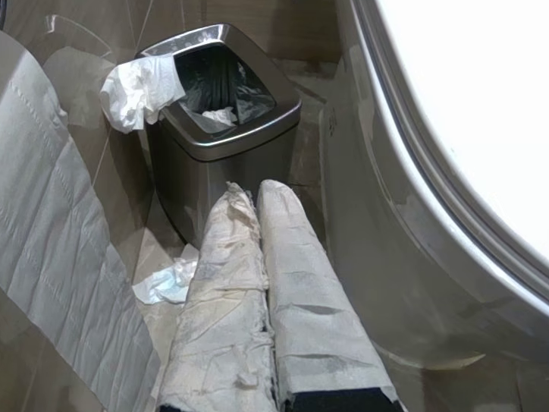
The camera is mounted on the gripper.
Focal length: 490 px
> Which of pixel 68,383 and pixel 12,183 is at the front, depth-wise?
pixel 12,183
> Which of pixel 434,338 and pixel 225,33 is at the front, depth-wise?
pixel 434,338
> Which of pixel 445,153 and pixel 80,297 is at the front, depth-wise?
pixel 80,297
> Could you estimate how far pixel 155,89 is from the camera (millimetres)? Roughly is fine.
~658 millimetres
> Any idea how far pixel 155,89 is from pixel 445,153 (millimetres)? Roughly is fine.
~394 millimetres
